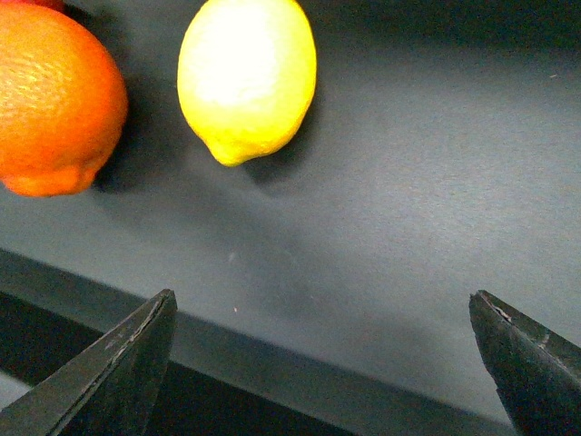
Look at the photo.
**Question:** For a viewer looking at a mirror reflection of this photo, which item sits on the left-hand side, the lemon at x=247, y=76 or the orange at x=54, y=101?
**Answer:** the lemon

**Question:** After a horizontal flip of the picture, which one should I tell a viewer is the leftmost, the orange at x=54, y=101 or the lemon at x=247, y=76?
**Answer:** the lemon

